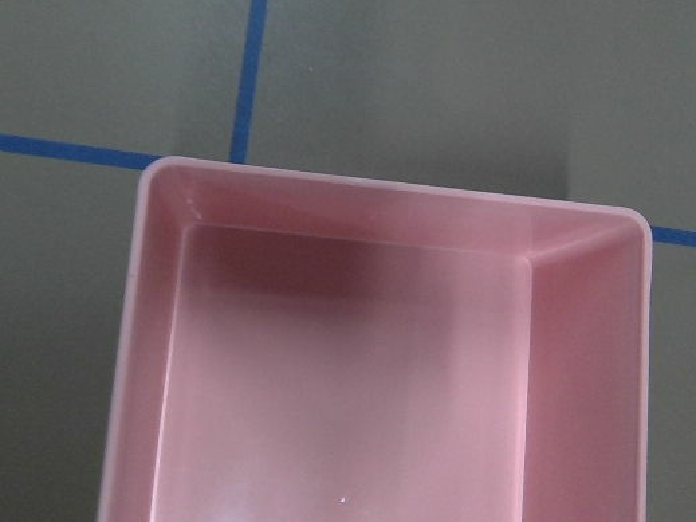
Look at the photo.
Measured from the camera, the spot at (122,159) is 0.37 m away.
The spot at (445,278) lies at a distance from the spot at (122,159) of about 0.21 m.
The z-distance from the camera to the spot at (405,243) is 0.39 m.
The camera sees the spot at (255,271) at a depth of 0.37 m.
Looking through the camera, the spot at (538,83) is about 0.42 m away.
